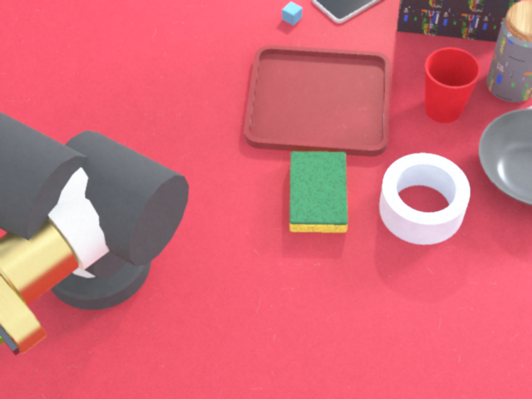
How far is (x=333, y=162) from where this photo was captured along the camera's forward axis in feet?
3.835

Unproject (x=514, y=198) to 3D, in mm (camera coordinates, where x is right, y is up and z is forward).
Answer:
(313, 2, 1114)

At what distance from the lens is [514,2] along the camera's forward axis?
125.3 centimetres

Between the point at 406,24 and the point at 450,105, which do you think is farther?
the point at 406,24

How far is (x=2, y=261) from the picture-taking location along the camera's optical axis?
0.824 meters

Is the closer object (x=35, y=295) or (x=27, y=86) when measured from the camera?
(x=35, y=295)

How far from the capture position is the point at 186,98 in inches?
49.85

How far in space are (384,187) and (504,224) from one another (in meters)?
0.167

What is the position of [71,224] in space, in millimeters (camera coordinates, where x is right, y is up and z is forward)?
(-185, -24, 844)

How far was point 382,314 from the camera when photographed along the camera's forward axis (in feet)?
3.509

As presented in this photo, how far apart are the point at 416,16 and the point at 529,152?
26.7 cm

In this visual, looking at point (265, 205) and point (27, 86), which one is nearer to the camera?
point (265, 205)

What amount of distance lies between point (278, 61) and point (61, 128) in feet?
1.071

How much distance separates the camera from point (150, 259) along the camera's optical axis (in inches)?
35.59

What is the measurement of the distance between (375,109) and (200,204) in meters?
0.286

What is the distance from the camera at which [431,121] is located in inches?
48.68

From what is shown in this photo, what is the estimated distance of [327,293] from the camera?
1.087 meters

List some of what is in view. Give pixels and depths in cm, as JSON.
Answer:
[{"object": "sponge", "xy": [317, 192], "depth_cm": 114.2}, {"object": "tray", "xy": [318, 100], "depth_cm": 125.6}]
